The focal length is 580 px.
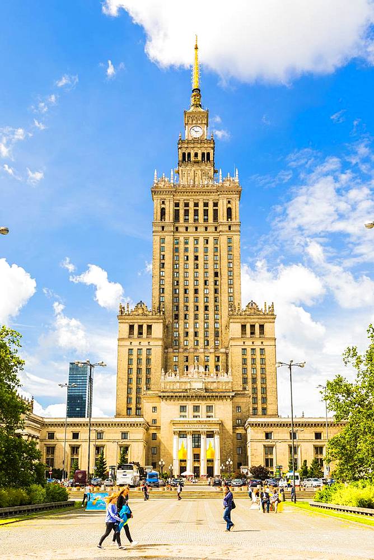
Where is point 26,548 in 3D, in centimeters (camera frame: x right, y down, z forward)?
(-619, 1036, 2255)

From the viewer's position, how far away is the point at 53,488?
4822 cm

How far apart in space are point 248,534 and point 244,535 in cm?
38

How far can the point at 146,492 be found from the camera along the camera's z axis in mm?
61719

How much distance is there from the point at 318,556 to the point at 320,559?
747mm

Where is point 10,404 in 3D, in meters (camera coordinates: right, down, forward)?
(-12.68, 8.97, 42.06)

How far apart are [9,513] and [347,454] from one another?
26.7 meters

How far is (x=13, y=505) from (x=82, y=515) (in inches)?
189

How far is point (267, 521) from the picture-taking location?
36500 millimetres

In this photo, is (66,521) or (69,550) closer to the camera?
(69,550)

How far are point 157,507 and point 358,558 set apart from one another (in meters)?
34.7

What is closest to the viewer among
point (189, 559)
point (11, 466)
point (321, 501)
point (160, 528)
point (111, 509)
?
point (189, 559)

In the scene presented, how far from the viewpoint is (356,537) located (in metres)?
26.9

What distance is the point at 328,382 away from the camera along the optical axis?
163ft

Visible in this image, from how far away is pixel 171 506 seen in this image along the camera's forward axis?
5300 centimetres

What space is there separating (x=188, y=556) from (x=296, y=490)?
55.8 metres

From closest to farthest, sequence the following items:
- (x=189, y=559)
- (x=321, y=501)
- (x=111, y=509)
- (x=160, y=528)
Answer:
(x=189, y=559) → (x=111, y=509) → (x=160, y=528) → (x=321, y=501)

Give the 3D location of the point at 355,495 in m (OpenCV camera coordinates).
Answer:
(11.92, 15.24, 41.25)

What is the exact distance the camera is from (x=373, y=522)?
32906 mm

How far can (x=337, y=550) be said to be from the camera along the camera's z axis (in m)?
22.2

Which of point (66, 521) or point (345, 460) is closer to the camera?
point (66, 521)

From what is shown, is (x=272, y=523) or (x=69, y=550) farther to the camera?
(x=272, y=523)

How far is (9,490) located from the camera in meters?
39.8
